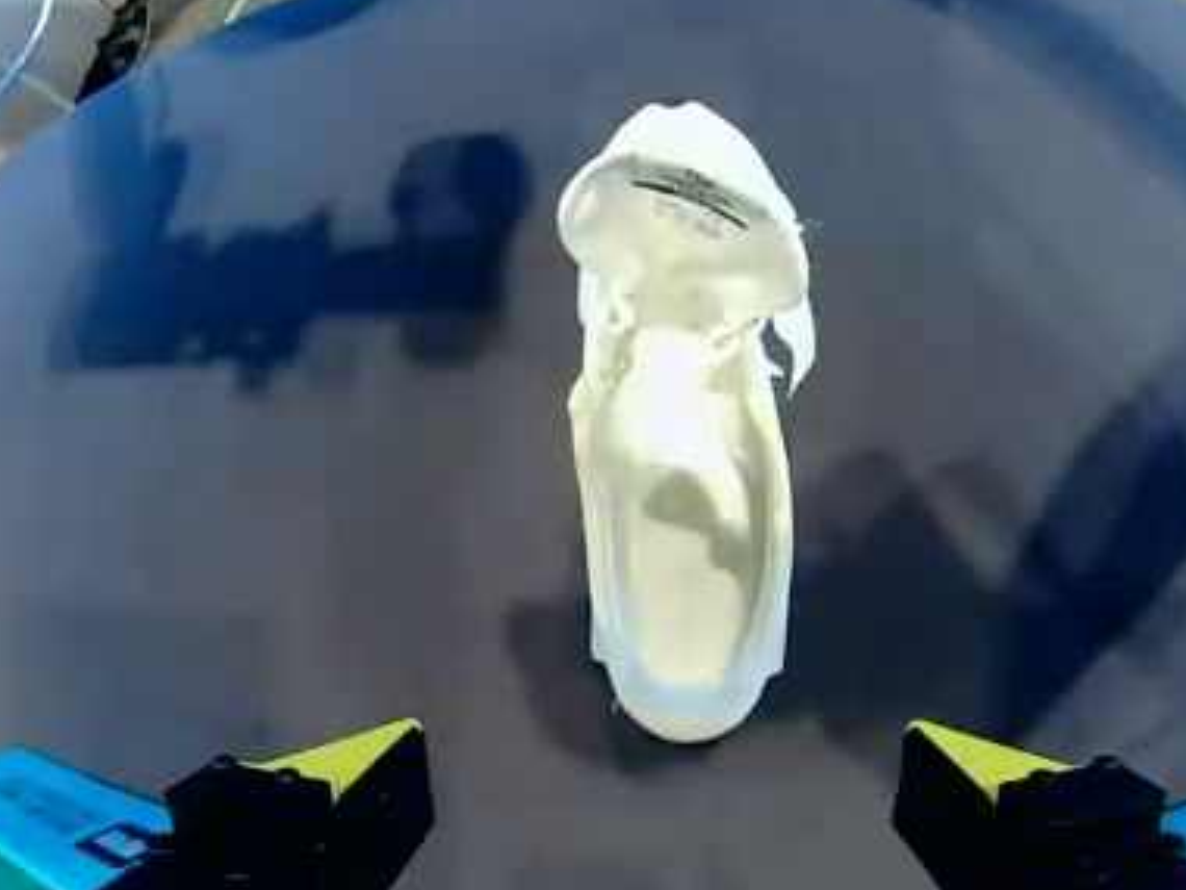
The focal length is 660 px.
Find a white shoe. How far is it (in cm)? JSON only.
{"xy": [678, 226], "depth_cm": 19.0}
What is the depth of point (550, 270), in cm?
33.6
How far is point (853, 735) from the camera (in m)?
0.308
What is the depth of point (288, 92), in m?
0.363
